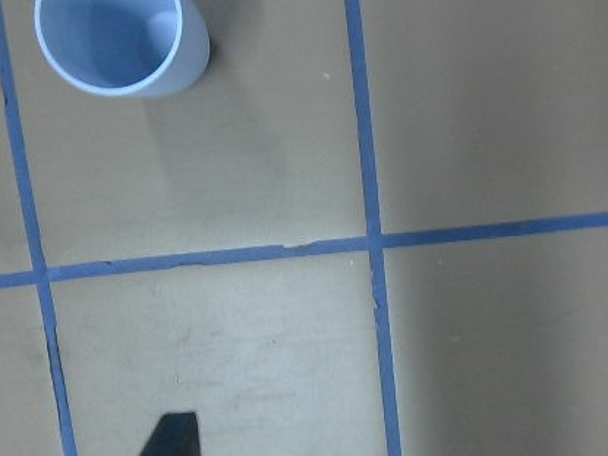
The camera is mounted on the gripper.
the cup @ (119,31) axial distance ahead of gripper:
30.5 cm
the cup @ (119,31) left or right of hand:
Left
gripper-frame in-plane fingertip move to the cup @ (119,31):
Left: 16.8 cm, up: 12.2 cm
